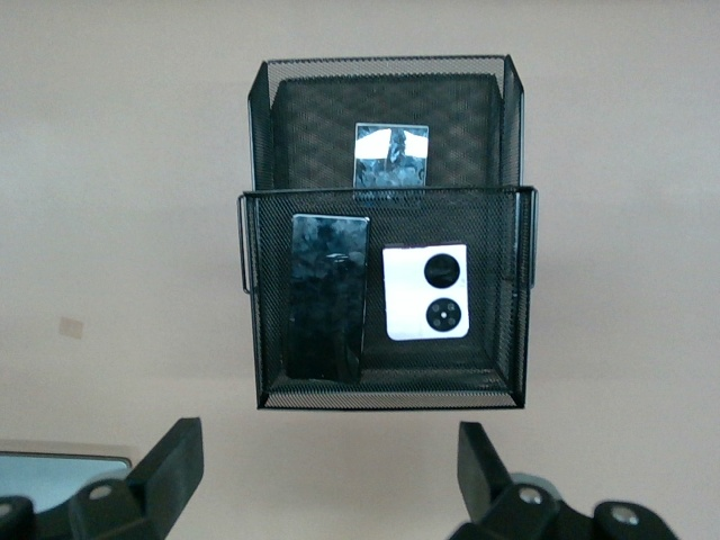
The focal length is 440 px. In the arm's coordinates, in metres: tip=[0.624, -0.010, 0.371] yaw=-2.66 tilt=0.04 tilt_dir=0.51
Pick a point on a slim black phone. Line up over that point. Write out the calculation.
Slim black phone: at (329, 295)
Going straight down, the gripper lands at: (359, 304)
Gap right in the image ~ -0.029 m
Gap up in the image ~ 0.009 m
Image right, in the arm's axes = (cos(yaw), sin(yaw)) = (cos(-2.66), sin(-2.66)) = (-0.886, -0.463)
Image up, in the arm's axes = (-sin(yaw), cos(yaw)) = (0.463, -0.886)
Move = gap right * image right + gap up * image up = -0.029 * (-0.886, -0.463) + 0.009 * (0.463, -0.886) = (0.030, 0.005) m
Goal = tip + move = (0.624, -0.010) + (0.030, 0.005) = (0.654, -0.005) m
Distance to move = sqrt(0.030**2 + 0.005**2) = 0.030 m
Lined up to begin with (within 0.02 m)? 0.030 >= 0.02, so no
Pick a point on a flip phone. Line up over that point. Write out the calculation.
Flip phone: at (390, 155)
Going straight down, the gripper lands at: (359, 304)
Gap right in the image ~ 0.033 m
Gap up in the image ~ 0.152 m
Image right, in the arm's axes = (cos(yaw), sin(yaw)) = (cos(-2.66), sin(-2.66)) = (-0.886, -0.463)
Image up, in the arm's axes = (-sin(yaw), cos(yaw)) = (0.463, -0.886)
Move = gap right * image right + gap up * image up = 0.033 * (-0.886, -0.463) + 0.152 * (0.463, -0.886) = (0.041, -0.150) m
Goal = tip + move = (0.624, -0.010) + (0.041, -0.150) = (0.665, -0.160) m
Distance to move = sqrt(0.041**2 + (-0.150)**2) = 0.156 m
Lined up to begin with (within 0.02 m)? 0.156 >= 0.02, so no
